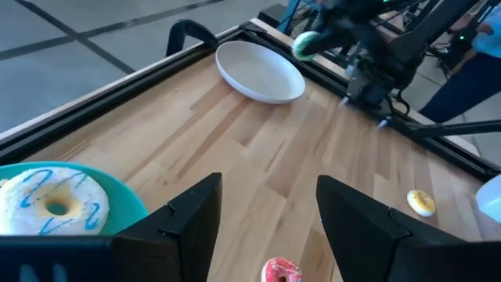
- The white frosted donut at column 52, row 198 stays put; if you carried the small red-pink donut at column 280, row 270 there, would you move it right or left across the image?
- Left.
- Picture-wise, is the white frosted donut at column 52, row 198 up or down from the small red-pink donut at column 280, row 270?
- Up.
